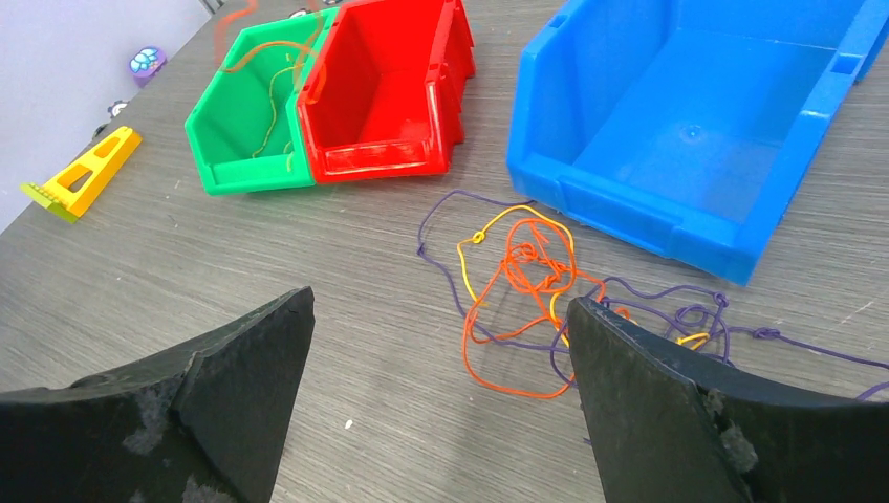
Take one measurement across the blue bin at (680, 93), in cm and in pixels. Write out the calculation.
Physical size ≈ 15.1 cm
Edges: (542, 30), (818, 146)
Apparent size = √((818 - 542)² + (146 - 30)²) = 299 px
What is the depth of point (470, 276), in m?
0.322
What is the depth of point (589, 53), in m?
0.297
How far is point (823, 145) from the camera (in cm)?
29.3
